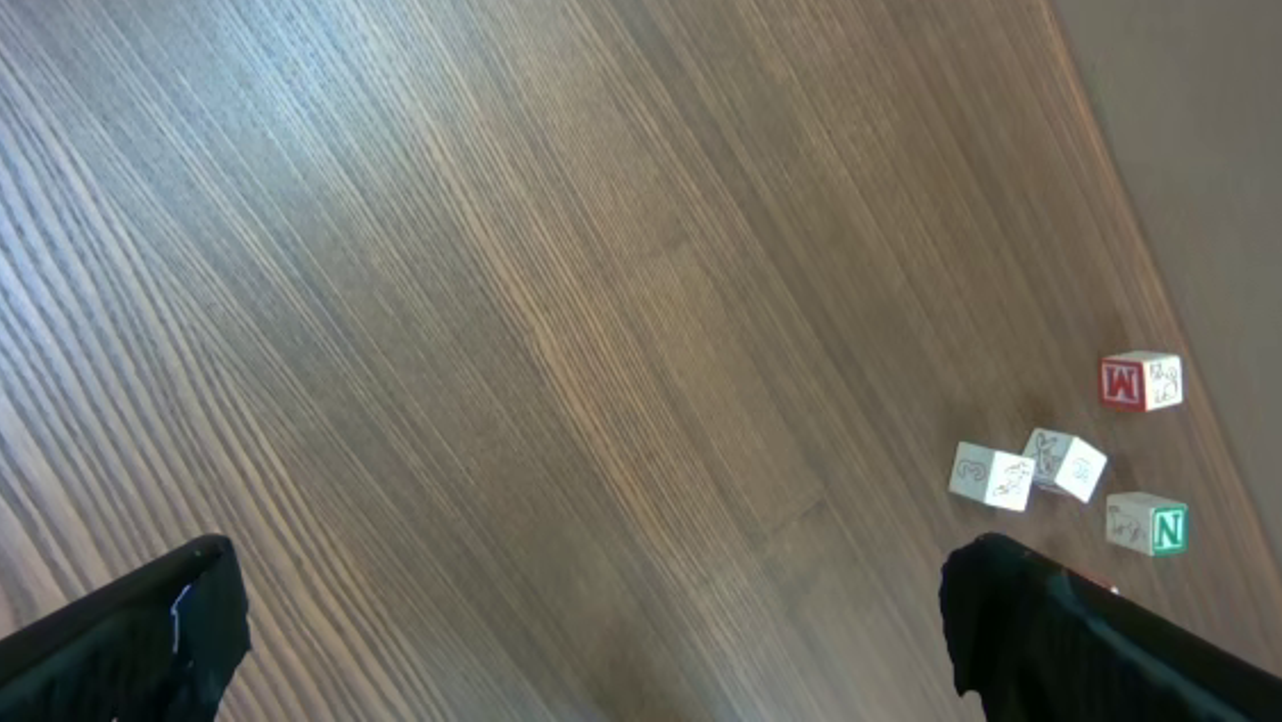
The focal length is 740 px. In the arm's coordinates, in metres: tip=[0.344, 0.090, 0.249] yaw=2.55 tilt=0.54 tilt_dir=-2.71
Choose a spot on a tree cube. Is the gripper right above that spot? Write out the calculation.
Tree cube: at (993, 474)
Going straight down, the gripper lands at: (439, 382)
Error right in the picture: about 0.299 m
Error up in the picture: about -0.054 m
Picture right, in the arm's axes = (cos(yaw), sin(yaw)) = (cos(2.55), sin(2.55)) = (-0.830, 0.558)
Picture up, in the arm's axes = (-sin(yaw), cos(yaw)) = (-0.558, -0.830)
Move = error right * picture right + error up * picture up = 0.299 * (-0.830, 0.558) + (-0.054) * (-0.558, -0.830) = (-0.218, 0.212) m
Goal = tip + move = (0.344, 0.090) + (-0.218, 0.212) = (0.126, 0.302) m
Distance to move = sqrt((-0.218)^2 + 0.212^2) = 0.304 m
Lined up (within 0.02 m)? 0.304 >= 0.02, so no
